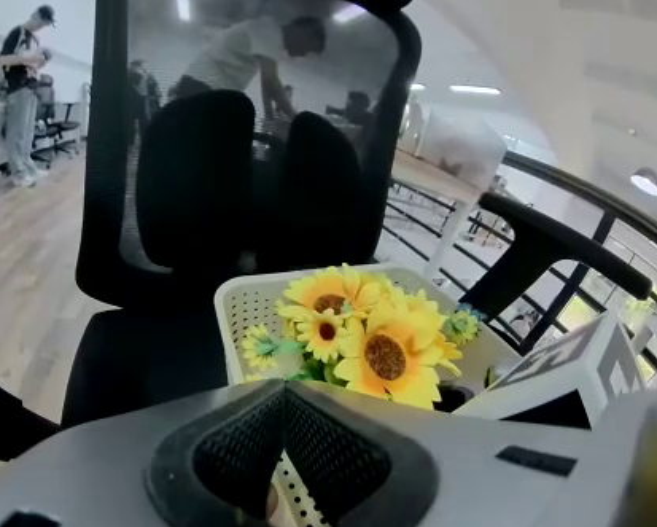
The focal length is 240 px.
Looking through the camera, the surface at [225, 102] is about 0.246 m away.
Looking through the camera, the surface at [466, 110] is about 5.083 m away.
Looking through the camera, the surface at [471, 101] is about 4.685 m away.
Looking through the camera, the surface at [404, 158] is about 0.757 m away.
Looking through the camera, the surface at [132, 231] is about 0.241 m away.
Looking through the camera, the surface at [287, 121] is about 0.300 m away.
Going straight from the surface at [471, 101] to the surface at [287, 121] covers 6.569 m.
